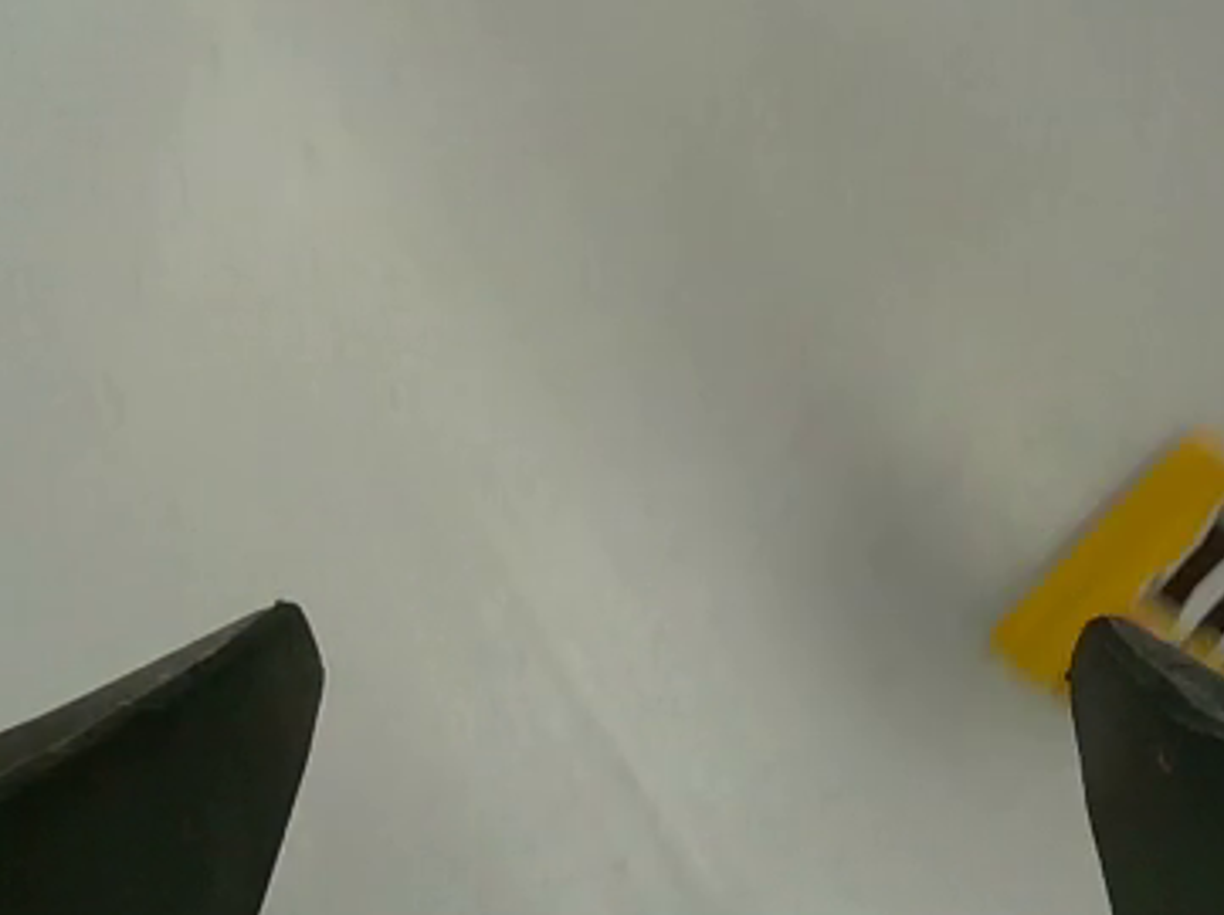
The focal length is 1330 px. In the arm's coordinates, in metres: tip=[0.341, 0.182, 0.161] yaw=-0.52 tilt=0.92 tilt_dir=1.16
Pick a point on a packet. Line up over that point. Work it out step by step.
Packet: pixel (1195, 567)
Spot straight below the gripper: (816, 586)
Gap right in the picture ~ 0.079 m
Gap up in the picture ~ 0.005 m
Picture right, in the arm's axes = (cos(yaw), sin(yaw)) = (cos(-0.52), sin(-0.52)) = (0.868, -0.497)
Picture up, in the arm's axes = (-sin(yaw), cos(yaw)) = (0.497, 0.868)
Move = gap right * picture right + gap up * picture up = 0.079 * (0.868, -0.497) + 0.005 * (0.497, 0.868) = (0.071, -0.035) m
New position = tip + move = (0.341, 0.182) + (0.071, -0.035) = (0.412, 0.147) m
Length of the move = sqrt(0.071**2 + (-0.035)**2) = 0.079 m
Lined up already (within 0.02 m)? 0.079 >= 0.02, so no
